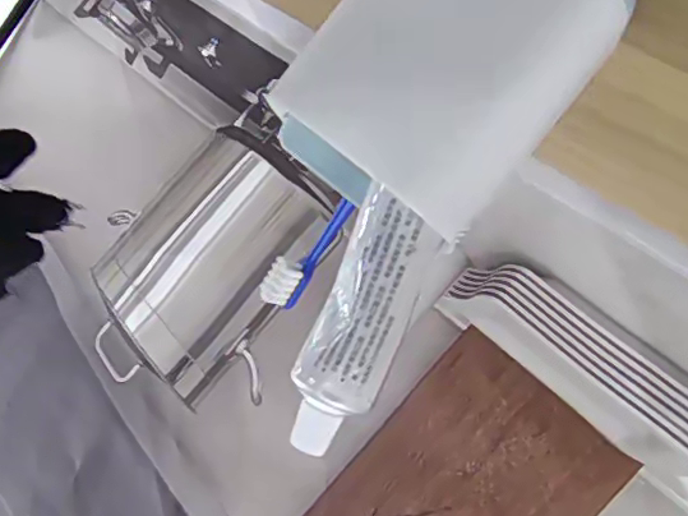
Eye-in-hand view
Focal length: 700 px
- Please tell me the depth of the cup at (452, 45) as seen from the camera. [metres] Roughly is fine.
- 0.25 m
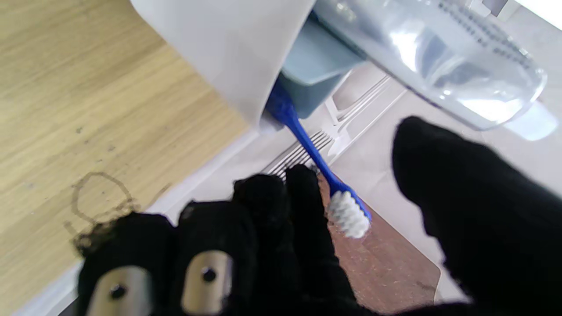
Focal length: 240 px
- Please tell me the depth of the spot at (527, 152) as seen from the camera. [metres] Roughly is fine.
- 0.47 m
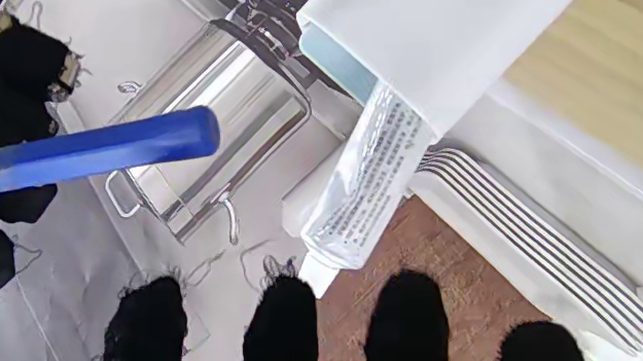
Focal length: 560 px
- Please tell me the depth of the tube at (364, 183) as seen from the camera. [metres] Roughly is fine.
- 0.26 m
